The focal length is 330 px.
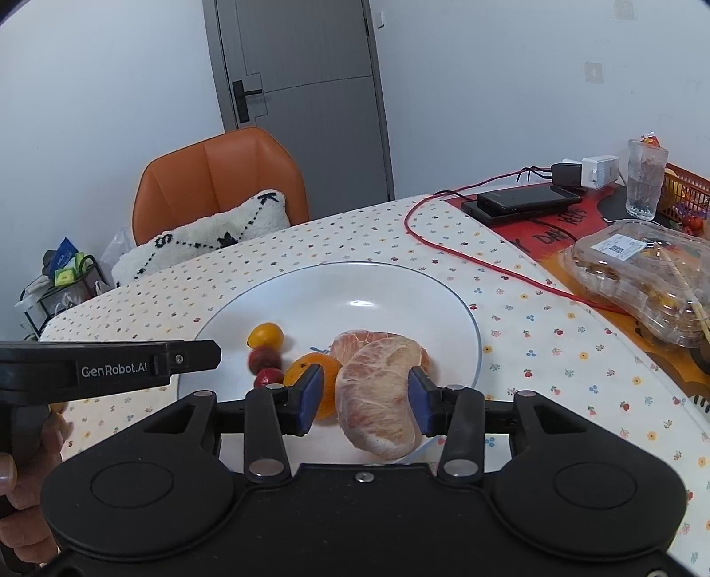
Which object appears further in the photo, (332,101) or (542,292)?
(332,101)

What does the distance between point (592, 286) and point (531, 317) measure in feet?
0.212

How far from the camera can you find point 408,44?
3.993ft

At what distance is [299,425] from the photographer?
0.308 feet

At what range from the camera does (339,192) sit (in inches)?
74.57

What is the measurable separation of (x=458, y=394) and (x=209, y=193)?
91.1 centimetres

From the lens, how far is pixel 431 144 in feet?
4.618

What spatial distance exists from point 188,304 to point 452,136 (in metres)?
1.229

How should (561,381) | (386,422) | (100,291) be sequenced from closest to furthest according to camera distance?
(386,422)
(561,381)
(100,291)

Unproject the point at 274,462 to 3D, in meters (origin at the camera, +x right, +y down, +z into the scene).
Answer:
(-0.018, 0.034, 0.058)

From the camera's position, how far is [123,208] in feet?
4.812

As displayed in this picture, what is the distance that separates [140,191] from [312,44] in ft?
4.290

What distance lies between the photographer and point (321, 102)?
1.591 m

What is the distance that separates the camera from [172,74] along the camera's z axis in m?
1.227

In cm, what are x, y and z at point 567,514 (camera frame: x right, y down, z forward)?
(3.3, 3.6, 3.7)

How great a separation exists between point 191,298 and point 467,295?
316mm

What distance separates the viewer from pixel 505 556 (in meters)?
0.033

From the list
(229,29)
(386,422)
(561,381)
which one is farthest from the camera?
(229,29)

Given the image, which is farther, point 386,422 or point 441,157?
point 441,157

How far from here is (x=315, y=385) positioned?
0.381ft

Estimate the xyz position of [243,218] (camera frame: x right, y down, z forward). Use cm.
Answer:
(-30.3, -18.6, 77.6)

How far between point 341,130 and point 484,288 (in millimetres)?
1692

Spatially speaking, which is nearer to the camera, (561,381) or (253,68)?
(561,381)
